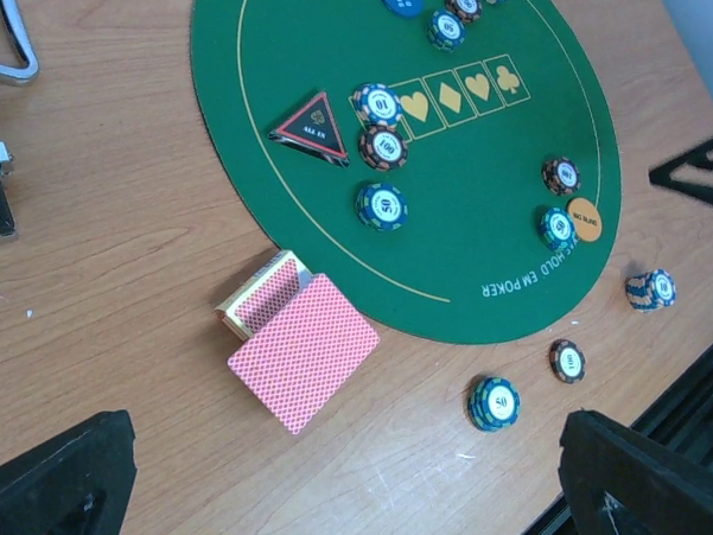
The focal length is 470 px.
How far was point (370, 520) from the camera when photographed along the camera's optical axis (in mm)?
325

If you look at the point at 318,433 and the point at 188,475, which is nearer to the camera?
the point at 188,475

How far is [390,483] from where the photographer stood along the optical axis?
33.8cm

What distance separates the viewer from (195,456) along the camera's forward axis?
11.26 inches

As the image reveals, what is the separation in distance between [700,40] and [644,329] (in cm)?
54.0

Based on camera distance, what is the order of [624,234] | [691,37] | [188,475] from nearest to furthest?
[188,475], [624,234], [691,37]

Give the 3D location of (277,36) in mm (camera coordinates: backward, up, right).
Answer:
(-389, 194, -67)

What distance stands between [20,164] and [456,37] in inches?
15.55

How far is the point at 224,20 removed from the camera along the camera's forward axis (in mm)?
371

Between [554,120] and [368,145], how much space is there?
0.257 metres

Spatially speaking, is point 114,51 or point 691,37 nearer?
point 114,51

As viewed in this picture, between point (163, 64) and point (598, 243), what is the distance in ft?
1.488

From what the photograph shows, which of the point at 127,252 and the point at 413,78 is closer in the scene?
the point at 127,252

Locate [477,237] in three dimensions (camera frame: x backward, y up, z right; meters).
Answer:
(-0.431, 0.027, 0.111)

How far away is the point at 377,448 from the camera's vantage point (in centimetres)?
34.1

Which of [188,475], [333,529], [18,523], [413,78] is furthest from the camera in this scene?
[413,78]

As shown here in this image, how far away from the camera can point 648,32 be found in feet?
2.191

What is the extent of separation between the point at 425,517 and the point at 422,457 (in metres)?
0.043

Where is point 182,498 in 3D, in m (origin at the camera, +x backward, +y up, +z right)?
(-0.277, -0.142, -0.107)

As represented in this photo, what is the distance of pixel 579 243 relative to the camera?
49.0cm

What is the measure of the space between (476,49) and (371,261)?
11.07 inches

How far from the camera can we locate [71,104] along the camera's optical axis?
306 mm

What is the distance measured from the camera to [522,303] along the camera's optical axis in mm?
436
